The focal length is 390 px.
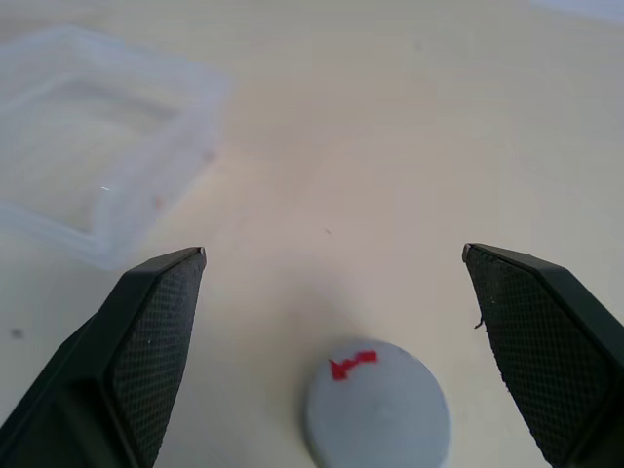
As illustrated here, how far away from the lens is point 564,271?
0.075 metres

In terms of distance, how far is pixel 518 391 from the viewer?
78 mm

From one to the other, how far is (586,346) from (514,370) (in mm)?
21

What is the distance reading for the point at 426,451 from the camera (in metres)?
0.125

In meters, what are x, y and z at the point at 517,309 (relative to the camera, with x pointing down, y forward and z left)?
(0.017, 0.079, -0.044)

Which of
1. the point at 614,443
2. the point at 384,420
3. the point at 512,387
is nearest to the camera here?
the point at 614,443

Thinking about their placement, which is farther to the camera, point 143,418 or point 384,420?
point 384,420

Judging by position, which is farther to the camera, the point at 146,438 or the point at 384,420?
the point at 384,420

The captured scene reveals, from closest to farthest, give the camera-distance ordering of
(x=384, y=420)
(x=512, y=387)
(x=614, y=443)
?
1. (x=614, y=443)
2. (x=512, y=387)
3. (x=384, y=420)

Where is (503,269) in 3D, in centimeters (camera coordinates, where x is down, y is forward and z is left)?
(0.9, 8.5, -4.4)

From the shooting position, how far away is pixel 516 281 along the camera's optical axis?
80 mm

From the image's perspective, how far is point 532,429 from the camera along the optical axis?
7.3cm

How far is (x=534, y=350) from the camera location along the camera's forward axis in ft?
0.240

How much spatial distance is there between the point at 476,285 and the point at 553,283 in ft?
0.086

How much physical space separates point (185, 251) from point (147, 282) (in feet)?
0.086

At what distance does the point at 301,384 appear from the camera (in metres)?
0.141

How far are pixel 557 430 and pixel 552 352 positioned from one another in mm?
13

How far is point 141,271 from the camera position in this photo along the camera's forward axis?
0.076 metres

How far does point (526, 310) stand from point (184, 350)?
0.072m

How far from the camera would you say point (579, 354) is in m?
0.063

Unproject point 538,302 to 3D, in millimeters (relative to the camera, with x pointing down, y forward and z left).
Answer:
(14, 72, -44)

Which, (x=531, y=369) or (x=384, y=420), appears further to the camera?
(x=384, y=420)

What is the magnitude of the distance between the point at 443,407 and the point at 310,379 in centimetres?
4.7
